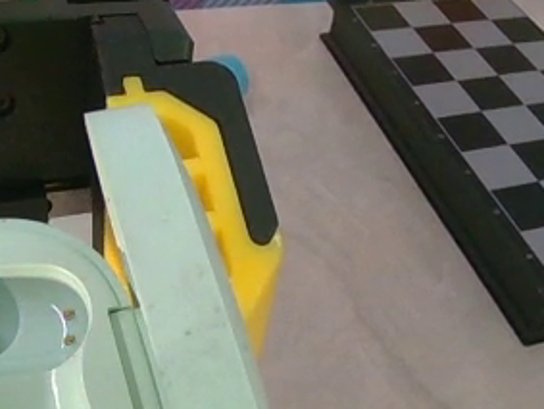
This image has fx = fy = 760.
Estimate the distance that separates the spot at (485, 379) and the charging case at (16, 298).
=> 0.406m
Could you estimate how far the spot at (485, 379) is from the camera?
=> 0.465m
What distance separates the charging case at (16, 298) from the camera?
=> 0.106m
